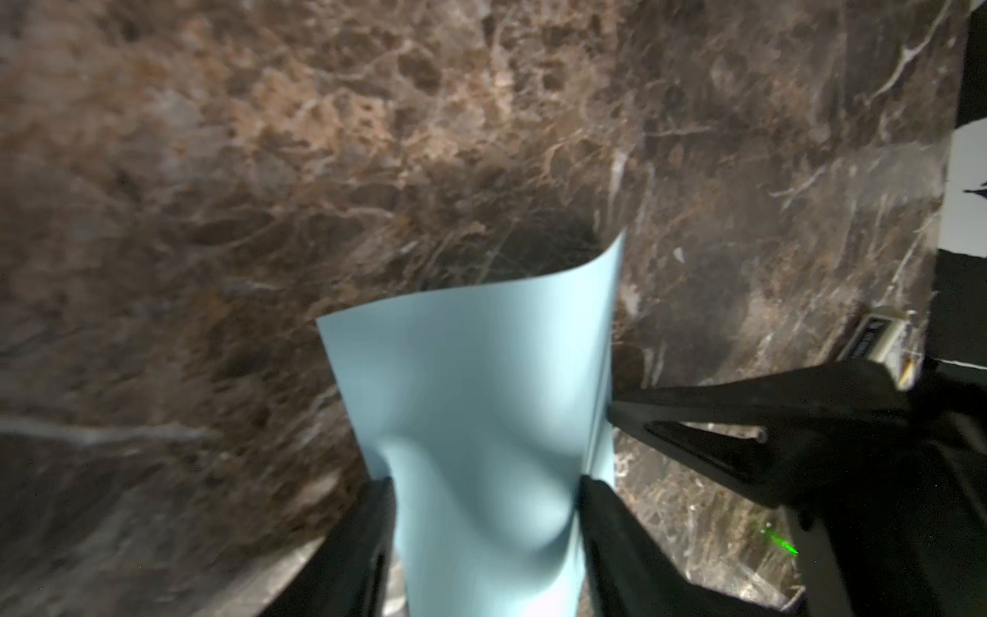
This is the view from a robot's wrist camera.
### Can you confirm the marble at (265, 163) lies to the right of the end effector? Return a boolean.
false

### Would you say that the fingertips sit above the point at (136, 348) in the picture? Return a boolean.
False.

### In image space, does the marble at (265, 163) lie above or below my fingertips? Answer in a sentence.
The marble at (265, 163) appears above the fingertips in the photo.

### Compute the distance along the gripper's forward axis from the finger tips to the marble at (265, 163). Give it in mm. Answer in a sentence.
Along where the gripper points, the separation between its tips and the marble at (265, 163) is 11mm.

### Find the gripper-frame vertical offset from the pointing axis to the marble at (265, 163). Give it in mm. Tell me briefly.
It's 79mm up in the gripper's frame.

